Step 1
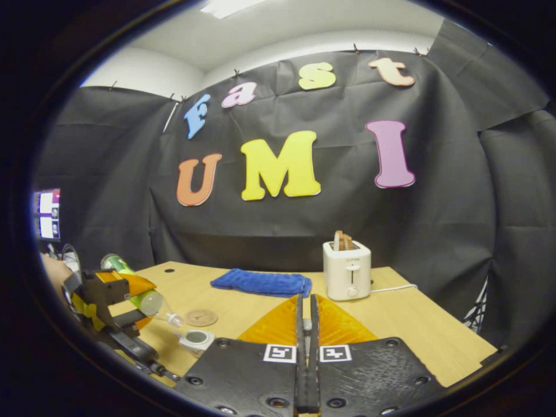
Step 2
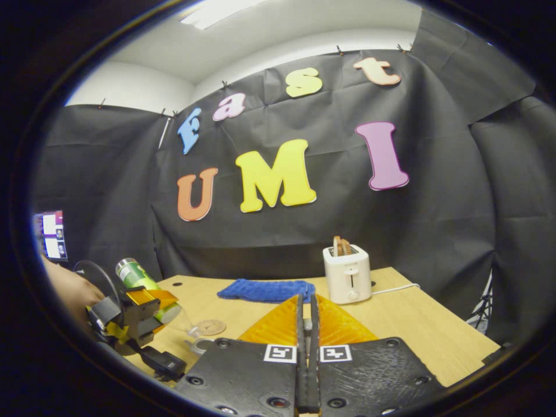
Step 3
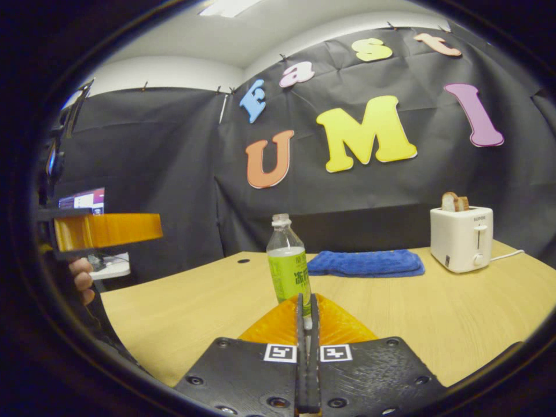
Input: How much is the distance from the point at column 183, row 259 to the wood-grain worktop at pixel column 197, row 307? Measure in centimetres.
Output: 73.8
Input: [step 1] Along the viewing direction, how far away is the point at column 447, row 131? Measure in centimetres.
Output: 43.5
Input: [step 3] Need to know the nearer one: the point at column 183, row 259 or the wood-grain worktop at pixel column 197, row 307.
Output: wood-grain worktop at pixel column 197, row 307
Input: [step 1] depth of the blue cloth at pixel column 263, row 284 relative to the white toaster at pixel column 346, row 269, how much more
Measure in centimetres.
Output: 15.6
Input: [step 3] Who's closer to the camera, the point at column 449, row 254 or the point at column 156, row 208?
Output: point at column 449, row 254
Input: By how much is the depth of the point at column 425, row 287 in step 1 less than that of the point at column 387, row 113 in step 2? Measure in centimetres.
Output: 10.6
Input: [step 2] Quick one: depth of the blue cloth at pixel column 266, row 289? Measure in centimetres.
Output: 61.3
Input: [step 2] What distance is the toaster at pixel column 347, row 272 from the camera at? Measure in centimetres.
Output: 42.3
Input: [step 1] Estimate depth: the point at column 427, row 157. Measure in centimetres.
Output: 48.8
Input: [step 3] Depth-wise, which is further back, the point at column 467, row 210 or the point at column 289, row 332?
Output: point at column 467, row 210
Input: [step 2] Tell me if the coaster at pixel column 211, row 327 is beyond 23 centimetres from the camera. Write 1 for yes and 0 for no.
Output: 1
